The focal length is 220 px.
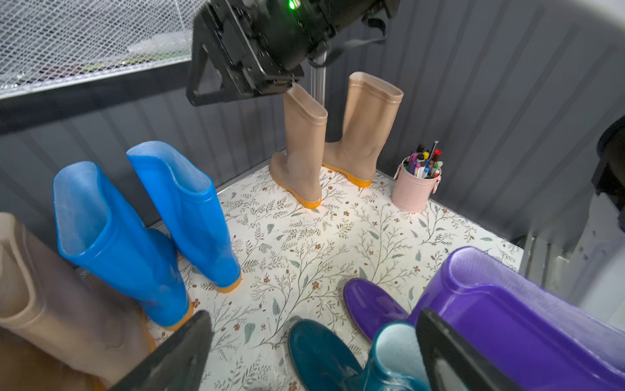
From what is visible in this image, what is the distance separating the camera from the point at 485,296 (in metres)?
0.204

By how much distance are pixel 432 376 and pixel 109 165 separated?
2.040 feet

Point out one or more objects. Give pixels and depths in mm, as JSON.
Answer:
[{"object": "pink pen cup", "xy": [414, 192], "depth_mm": 568}]

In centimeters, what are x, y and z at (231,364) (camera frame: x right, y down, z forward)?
(-13.7, 26.9, 37.1)

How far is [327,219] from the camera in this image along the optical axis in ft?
1.938

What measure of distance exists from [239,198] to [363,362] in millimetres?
472

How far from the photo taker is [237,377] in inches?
14.13

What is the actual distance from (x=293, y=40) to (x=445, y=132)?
0.547 metres

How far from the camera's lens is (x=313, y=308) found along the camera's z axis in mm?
436

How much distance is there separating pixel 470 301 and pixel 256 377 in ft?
1.119

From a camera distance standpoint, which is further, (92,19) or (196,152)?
(196,152)

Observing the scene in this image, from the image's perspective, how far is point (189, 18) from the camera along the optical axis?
1.189 ft

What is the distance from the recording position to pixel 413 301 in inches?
17.62

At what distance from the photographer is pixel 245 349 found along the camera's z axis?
0.386 meters

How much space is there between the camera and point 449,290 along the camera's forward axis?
0.206m

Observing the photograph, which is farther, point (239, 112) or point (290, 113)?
point (239, 112)

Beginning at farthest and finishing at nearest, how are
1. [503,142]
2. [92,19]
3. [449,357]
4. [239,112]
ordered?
[239,112], [503,142], [92,19], [449,357]

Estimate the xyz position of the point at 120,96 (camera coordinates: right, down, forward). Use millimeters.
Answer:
(-375, -179, 427)
